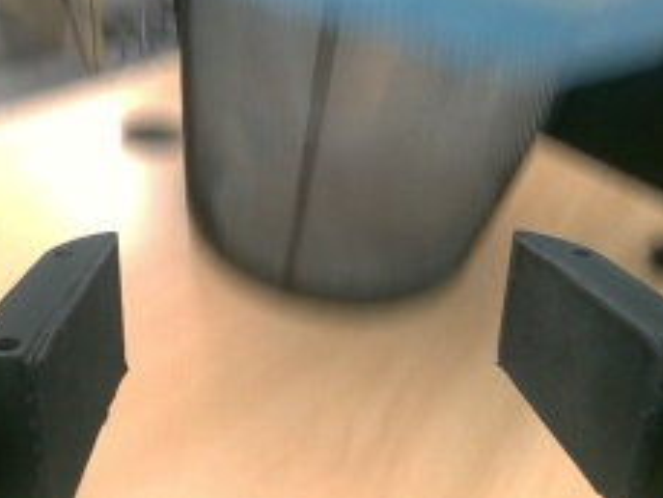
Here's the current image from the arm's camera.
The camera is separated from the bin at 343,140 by 27.9 cm.
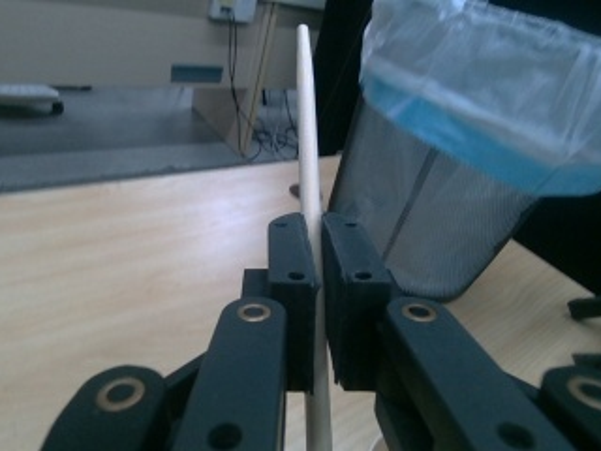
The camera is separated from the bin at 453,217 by 38.0 cm.
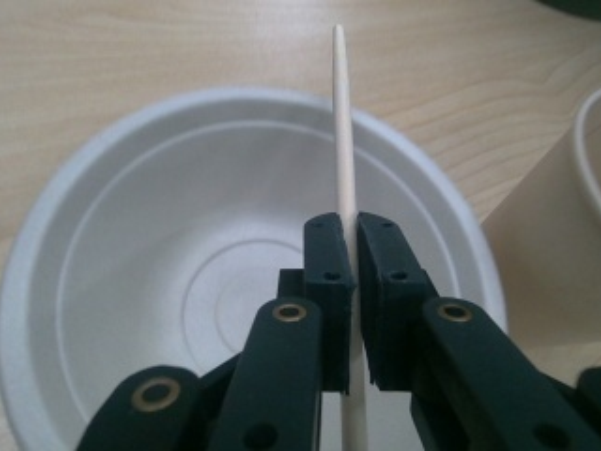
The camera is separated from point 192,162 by 14.1 cm.
